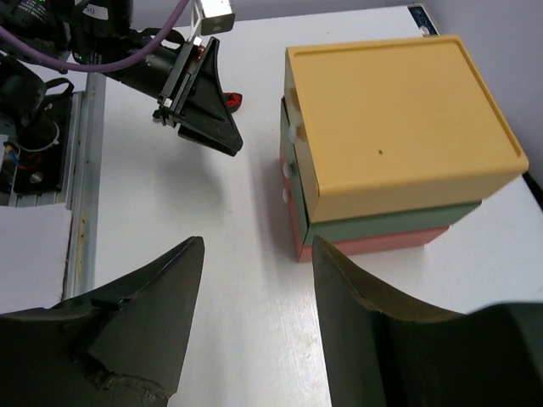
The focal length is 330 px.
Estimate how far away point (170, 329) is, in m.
0.10
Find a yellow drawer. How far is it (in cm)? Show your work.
Position in the image: (400, 129)
Opposite edges: (291, 136), (498, 109)
Apparent span = sqrt((498 - 291)^2 + (136 - 109)^2) = 209 px
Physical span ≈ 20.8 cm
Distance = focal length * physical span / apparent span = 330 * 20.8 / 209 = 32.8 cm
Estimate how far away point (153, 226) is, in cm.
50.3
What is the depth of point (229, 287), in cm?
46.5
